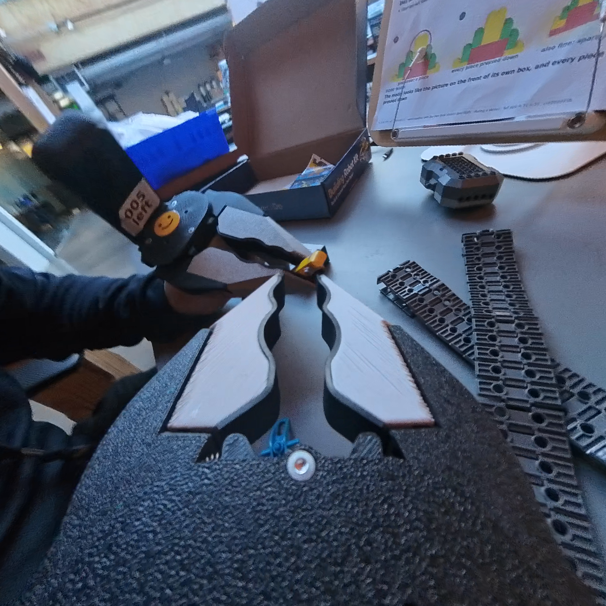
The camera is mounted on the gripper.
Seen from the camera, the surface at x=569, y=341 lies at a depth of 17 centimetres.
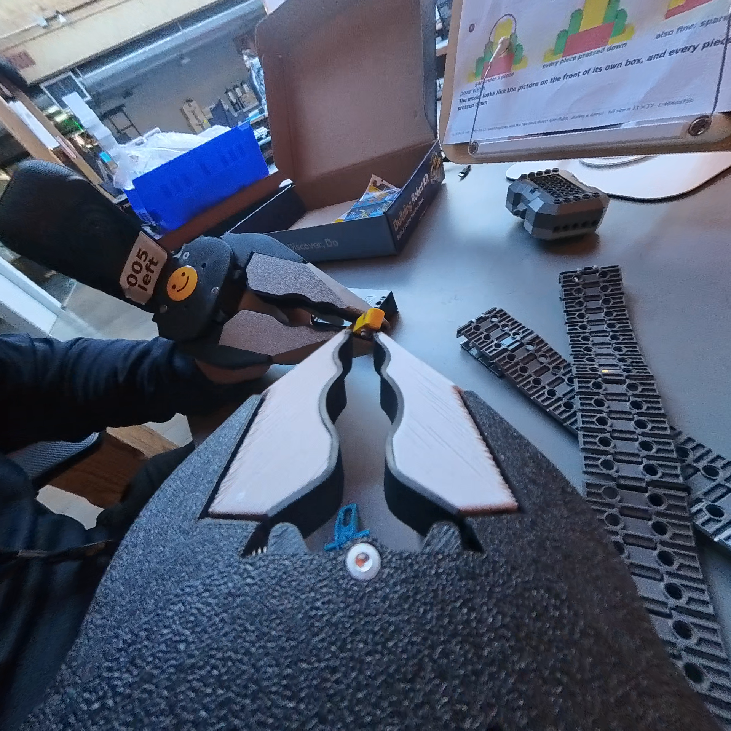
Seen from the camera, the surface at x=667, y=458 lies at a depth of 14 centimetres.
